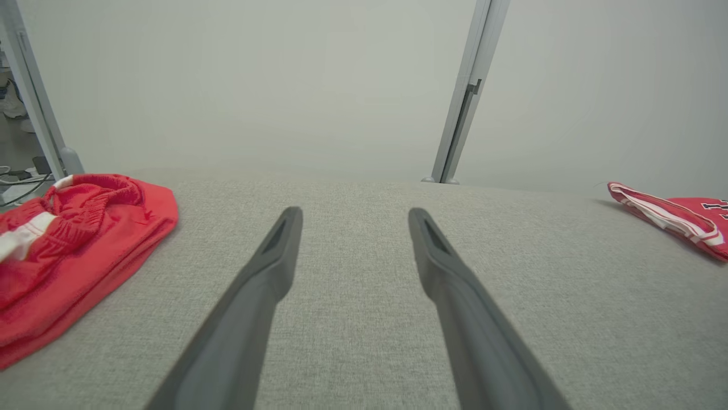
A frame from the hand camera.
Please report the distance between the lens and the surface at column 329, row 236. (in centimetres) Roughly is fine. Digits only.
30

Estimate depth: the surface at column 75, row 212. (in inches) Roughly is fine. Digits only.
10

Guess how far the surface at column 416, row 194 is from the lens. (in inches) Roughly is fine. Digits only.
16

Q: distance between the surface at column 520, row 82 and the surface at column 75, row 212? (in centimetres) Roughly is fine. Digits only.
81

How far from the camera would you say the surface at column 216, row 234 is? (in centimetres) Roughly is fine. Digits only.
29

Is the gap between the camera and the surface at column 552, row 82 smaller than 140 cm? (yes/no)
Yes.

